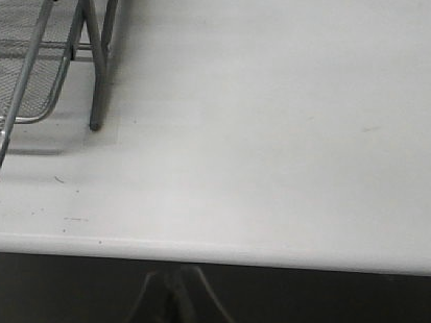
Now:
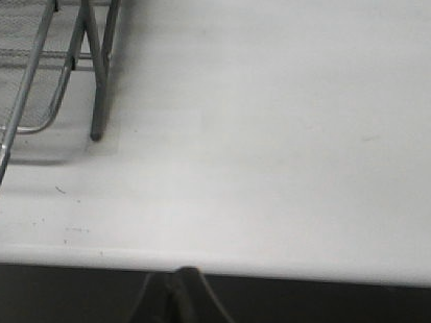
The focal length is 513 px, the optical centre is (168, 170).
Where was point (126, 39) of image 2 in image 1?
[125, 29]
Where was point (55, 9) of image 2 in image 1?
out of view
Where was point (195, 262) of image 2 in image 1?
[194, 251]
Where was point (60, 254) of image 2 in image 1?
[58, 244]
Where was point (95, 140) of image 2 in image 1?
[94, 130]
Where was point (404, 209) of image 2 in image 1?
[401, 201]
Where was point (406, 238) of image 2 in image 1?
[403, 229]
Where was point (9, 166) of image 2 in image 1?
[8, 155]
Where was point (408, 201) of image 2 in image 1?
[406, 192]
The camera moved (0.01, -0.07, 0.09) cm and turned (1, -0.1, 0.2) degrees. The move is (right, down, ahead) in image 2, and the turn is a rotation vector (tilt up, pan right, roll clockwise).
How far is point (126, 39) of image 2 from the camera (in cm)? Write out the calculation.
Same point in image 1: (125, 29)
Lens distortion: small
Corrected for the turn = (125, 29) rotated by (-1, 0.1, -0.2) degrees = (126, 39)
Disparity in x = 126 − 126 = 0 px, too small to triangulate
Depth by eye ≈ 53.7 cm
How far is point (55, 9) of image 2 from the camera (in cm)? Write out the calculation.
Same point in image 1: out of view, so can't triangulate
Depth by eye ≈ 37.5 cm
